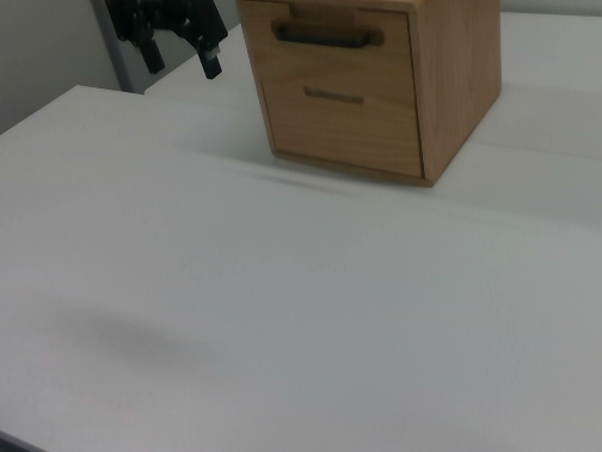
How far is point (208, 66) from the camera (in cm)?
83.6
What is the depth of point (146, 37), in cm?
87.3
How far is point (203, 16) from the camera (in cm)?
78.9
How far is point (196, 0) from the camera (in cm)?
78.1
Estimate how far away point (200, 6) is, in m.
0.79
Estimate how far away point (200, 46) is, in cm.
81.5
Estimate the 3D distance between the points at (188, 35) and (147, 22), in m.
0.06
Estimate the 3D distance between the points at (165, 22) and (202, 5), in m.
0.05
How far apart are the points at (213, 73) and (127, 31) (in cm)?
12.3
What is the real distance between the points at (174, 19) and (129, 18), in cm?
8.9
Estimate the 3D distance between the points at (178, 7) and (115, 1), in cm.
9.6
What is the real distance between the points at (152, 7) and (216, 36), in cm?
8.1
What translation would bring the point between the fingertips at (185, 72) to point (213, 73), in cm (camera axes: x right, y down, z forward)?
4.0, 0.6, -3.4
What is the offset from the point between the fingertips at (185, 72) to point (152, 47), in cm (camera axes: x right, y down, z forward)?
-4.2, -3.1, 0.6
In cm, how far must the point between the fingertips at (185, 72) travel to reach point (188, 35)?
7.4
